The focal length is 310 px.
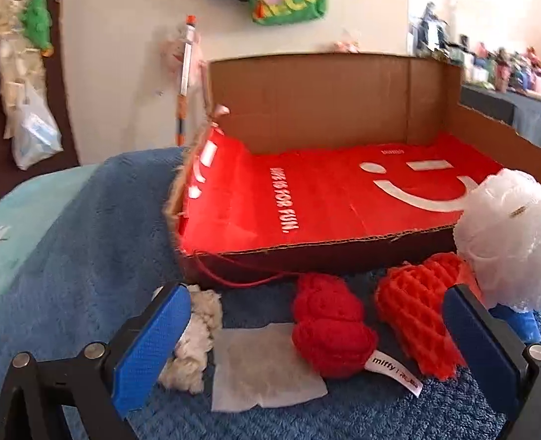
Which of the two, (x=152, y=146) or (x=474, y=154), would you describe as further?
(x=152, y=146)

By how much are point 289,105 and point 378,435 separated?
37.7 cm

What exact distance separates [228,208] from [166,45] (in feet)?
4.068

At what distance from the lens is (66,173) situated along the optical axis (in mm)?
458

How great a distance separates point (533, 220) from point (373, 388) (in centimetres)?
11.9

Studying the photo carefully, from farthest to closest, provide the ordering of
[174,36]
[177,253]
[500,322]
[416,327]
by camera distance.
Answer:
[174,36]
[177,253]
[416,327]
[500,322]

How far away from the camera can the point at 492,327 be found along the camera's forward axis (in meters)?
0.067

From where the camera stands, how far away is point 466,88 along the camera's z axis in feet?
3.186

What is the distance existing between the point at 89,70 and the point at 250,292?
4.987 ft

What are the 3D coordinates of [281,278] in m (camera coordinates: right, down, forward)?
(0.007, 0.040, 0.205)

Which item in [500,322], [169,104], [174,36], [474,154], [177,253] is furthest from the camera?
[169,104]

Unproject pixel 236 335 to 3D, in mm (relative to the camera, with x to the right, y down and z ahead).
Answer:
(-22, 69, 174)

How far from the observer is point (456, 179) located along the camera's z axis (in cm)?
32.3

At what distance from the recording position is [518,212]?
11.4 centimetres

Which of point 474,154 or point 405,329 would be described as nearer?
point 405,329

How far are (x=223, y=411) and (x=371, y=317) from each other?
106mm

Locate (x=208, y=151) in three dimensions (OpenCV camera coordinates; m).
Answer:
(-0.071, -0.075, 0.331)

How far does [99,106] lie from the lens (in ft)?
4.188

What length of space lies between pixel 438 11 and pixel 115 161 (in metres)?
1.588

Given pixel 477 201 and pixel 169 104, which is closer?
pixel 477 201

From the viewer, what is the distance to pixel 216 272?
0.638ft

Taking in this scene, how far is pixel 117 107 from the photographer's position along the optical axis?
1.292 meters

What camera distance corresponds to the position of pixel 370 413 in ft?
0.407
